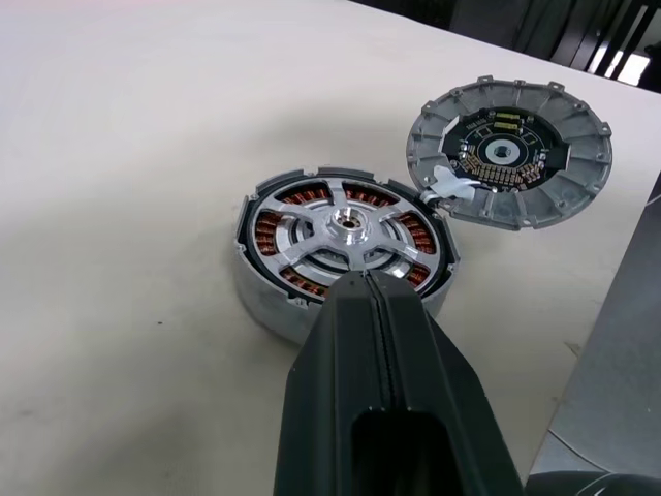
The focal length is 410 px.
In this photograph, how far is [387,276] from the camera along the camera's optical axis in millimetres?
88

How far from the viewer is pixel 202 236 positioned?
180mm

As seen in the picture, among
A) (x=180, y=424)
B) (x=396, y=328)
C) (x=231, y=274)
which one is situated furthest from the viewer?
(x=231, y=274)

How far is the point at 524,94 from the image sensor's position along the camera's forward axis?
0.171 meters

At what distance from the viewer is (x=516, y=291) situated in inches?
7.04

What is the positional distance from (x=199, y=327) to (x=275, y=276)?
0.118ft

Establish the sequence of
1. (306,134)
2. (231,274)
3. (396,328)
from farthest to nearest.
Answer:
(306,134), (231,274), (396,328)

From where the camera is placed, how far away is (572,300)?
0.182 metres

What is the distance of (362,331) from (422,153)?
0.423 feet

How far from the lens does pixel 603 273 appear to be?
0.196m

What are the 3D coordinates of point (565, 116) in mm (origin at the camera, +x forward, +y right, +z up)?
(164, 95, 54)

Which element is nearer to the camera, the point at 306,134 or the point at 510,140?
the point at 510,140

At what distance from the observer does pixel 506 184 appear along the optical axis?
165mm

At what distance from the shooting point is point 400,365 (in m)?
0.062

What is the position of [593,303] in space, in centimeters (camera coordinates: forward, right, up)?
(18.3, 12.0, -2.4)

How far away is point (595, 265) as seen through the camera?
198 mm

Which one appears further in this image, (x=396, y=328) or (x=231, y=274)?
(x=231, y=274)

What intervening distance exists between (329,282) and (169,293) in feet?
0.213

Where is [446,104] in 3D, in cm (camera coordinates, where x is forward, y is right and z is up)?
(17.9, 5.1, 6.4)

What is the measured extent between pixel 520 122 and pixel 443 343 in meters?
0.137

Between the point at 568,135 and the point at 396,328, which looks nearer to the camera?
the point at 396,328

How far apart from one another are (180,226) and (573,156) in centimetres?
16.7

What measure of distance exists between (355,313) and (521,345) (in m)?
0.118
